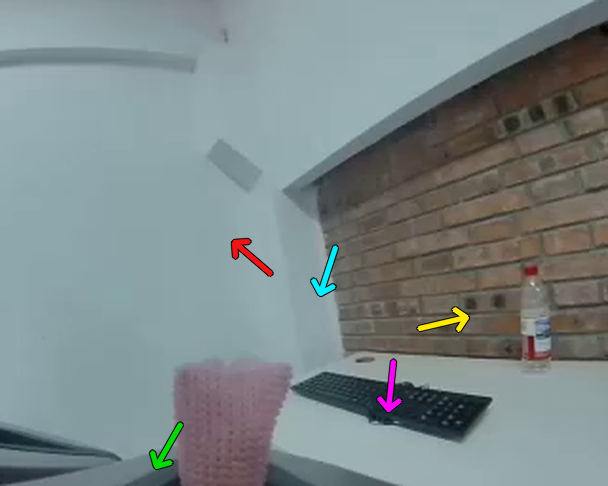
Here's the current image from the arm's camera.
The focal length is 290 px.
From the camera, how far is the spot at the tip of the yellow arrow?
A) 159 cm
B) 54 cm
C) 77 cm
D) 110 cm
C) 77 cm
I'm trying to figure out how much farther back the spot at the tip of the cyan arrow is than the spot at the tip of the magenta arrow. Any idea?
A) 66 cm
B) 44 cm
A) 66 cm
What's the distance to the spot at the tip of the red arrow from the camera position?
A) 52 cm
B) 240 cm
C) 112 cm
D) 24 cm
C) 112 cm
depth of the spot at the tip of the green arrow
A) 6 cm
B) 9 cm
A) 6 cm
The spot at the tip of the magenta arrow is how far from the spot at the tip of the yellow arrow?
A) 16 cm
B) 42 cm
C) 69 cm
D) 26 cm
B) 42 cm
